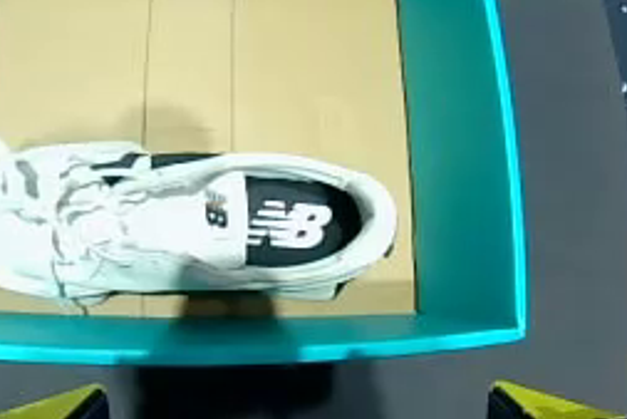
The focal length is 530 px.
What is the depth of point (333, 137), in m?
0.409
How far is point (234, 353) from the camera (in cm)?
23.9
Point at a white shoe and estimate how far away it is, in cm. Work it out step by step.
Pixel: (167, 229)
Edges: (167, 293), (174, 159)
Size in pixels = sqrt((174 - 167)**2 + (293 - 159)**2) = 134 px
Real size ~ 7.5 cm
Depth = focal length * real size / size in pixels = 530 * 7.5 / 134 = 29.7 cm
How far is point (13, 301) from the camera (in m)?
0.337
